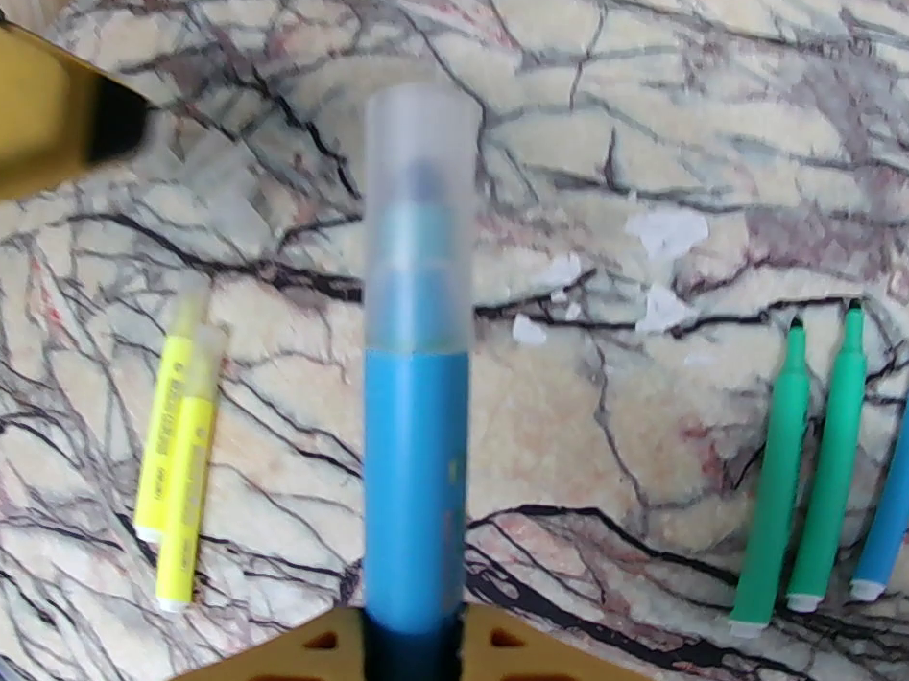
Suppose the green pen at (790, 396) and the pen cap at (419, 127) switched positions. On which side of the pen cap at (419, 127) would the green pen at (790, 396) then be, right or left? left
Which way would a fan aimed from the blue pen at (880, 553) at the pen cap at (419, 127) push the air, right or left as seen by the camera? left
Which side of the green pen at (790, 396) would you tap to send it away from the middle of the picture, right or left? left
